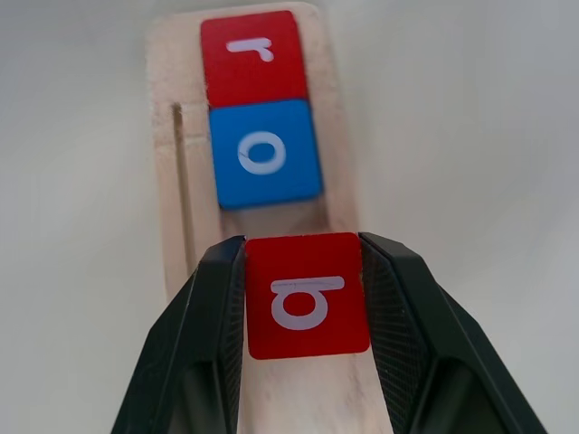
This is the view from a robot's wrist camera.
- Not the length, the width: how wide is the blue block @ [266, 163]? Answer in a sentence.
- The width of the blue block @ [266, 163] is 3.2 cm.
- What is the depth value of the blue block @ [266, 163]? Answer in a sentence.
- The depth of the blue block @ [266, 163] is 10.9 cm.
